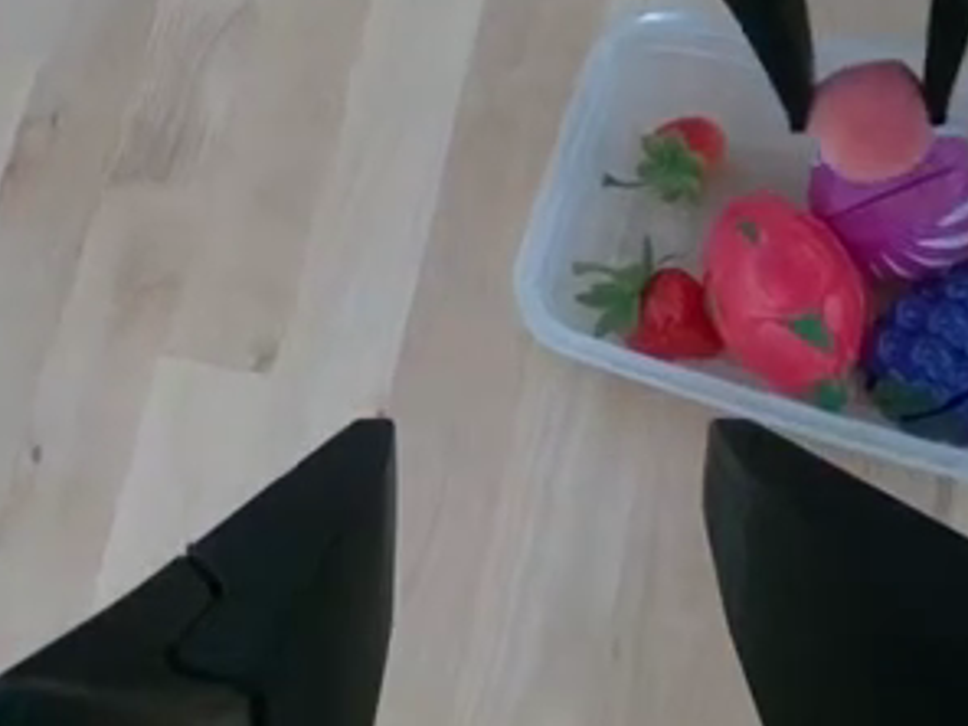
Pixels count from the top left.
Tell me the width of the larger red fruit seen at (786, 279) in the real world.
A) 50 mm B) 73 mm
Answer: A
Compare the depth of the small red strawberry seen at (685, 148) and the larger red fruit seen at (786, 279). Which is farther?
A) the small red strawberry B) the larger red fruit
Answer: A
